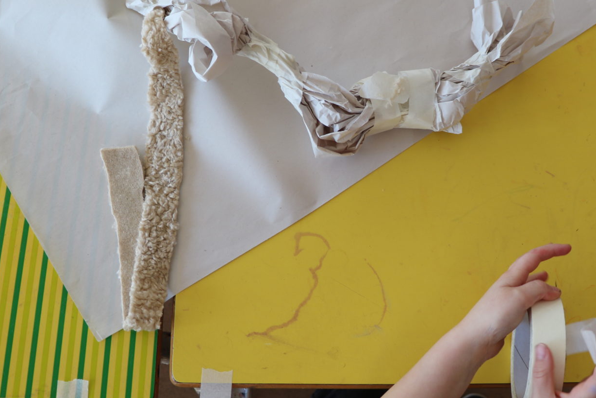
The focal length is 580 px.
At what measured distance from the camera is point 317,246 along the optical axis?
0.63 meters

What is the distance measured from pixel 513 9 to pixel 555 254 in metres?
0.31

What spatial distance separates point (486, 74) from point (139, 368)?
19.1 inches

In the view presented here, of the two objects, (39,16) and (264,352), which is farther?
(39,16)

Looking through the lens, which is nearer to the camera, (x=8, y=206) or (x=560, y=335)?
(x=560, y=335)

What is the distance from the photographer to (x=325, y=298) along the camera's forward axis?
61 cm

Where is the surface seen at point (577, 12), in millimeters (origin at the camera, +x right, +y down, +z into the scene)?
(351, -234, 691)

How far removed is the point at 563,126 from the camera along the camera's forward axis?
25.7 inches

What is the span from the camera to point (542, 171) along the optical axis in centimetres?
64

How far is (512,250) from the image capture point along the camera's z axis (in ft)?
2.03

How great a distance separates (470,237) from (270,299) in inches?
9.0

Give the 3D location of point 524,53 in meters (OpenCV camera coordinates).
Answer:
(0.27, -0.17, 0.65)

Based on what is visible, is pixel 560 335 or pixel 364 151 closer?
pixel 560 335

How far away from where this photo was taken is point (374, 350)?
0.60m

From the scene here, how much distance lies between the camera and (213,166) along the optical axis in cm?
66

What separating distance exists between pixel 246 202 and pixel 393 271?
0.59 feet

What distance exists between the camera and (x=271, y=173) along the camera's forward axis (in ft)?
2.14

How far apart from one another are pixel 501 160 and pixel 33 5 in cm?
58

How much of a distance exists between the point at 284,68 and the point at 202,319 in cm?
28

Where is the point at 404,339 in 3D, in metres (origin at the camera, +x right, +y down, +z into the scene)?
(0.11, 0.15, 0.61)

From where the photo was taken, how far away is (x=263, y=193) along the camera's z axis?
65 centimetres
